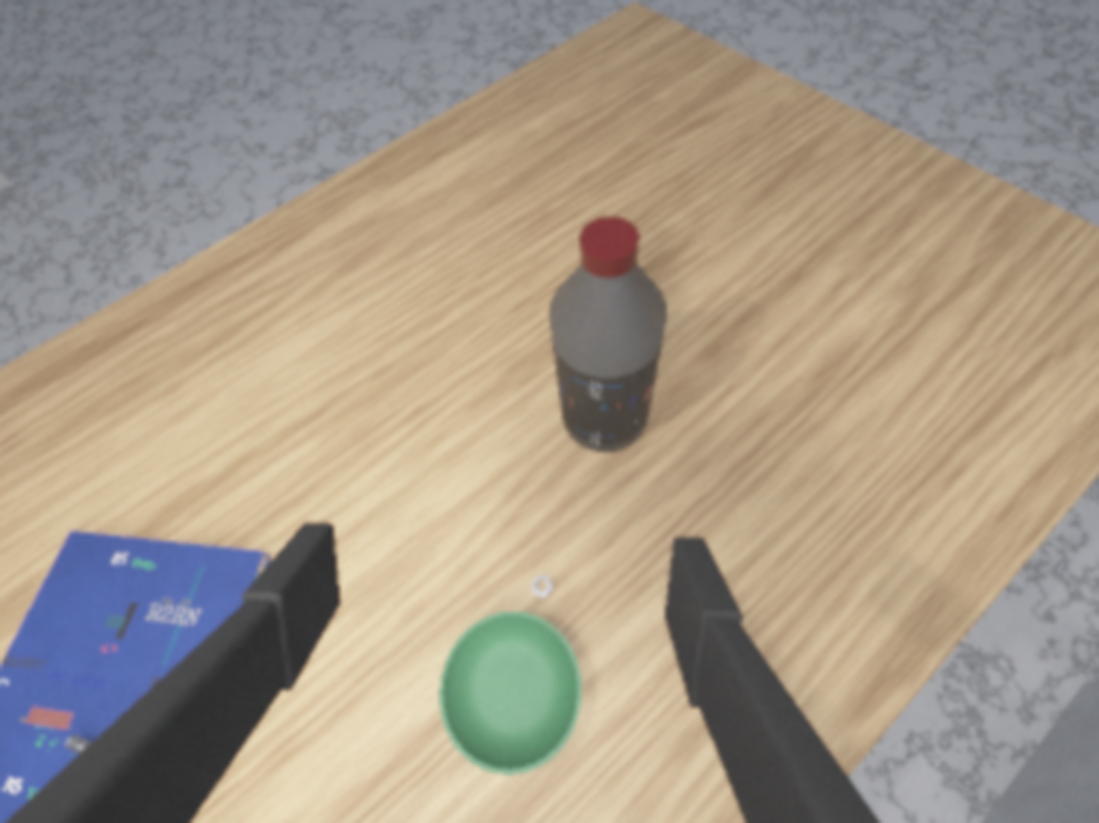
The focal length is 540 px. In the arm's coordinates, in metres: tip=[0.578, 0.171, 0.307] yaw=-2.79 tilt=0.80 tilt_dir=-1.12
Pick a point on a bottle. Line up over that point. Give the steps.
Bottle: at (606, 339)
Spot straight below the gripper: (557, 640)
Error right in the image ≈ 0.032 m
Error up in the image ≈ 0.143 m
Image right, in the arm's axes = (cos(yaw), sin(yaw)) = (cos(-2.79), sin(-2.79)) = (-0.939, -0.344)
Image up, in the arm's axes = (-sin(yaw), cos(yaw)) = (0.344, -0.939)
Move = error right × image right + error up × image up = 0.032 × (-0.939, -0.344) + 0.143 × (0.344, -0.939) = (0.019, -0.145) m
Target = tip + move = (0.578, 0.171) + (0.019, -0.145) = (0.597, 0.026) m
Distance to move = √(0.019² + (-0.145)²) = 0.146 m
Lined up before the move (within 0.02 m)? 0.146 ≥ 0.02, so no
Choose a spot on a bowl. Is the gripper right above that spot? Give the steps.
Bowl: at (509, 692)
Spot straight below the gripper: (557, 640)
Error right in the image ≈ -0.030 m
Error up in the image ≈ -0.029 m
Image right, in the arm's axes = (cos(yaw), sin(yaw)) = (cos(-2.79), sin(-2.79)) = (-0.939, -0.344)
Image up, in the arm's axes = (-sin(yaw), cos(yaw)) = (0.344, -0.939)
Move = error right × image right + error up × image up = -0.030 × (-0.939, -0.344) + (-0.029) × (0.344, -0.939) = (0.018, 0.038) m
Target = tip + move = (0.578, 0.171) + (0.018, 0.038) = (0.596, 0.209) m
Distance to move = √(0.018² + 0.038²) = 0.042 m
Lined up (within 0.02 m)? 0.042 ≥ 0.02, so no
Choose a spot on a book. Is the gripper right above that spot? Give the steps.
Book: at (66, 692)
Spot straight below the gripper: (557, 640)
Error right in the image ≈ -0.329 m
Error up in the image ≈ -0.041 m
Image right, in the arm's axes = (cos(yaw), sin(yaw)) = (cos(-2.79), sin(-2.79)) = (-0.939, -0.344)
Image up, in the arm's axes = (-sin(yaw), cos(yaw)) = (0.344, -0.939)
Move = error right × image right + error up × image up = -0.329 × (-0.939, -0.344) + (-0.041) × (0.344, -0.939) = (0.295, 0.152) m
Target = tip + move = (0.578, 0.171) + (0.295, 0.152) = (0.873, 0.323) m
Distance to move = √(0.295² + 0.152²) = 0.332 m
Lined up (within 0.02 m)? 0.332 ≥ 0.02, so no
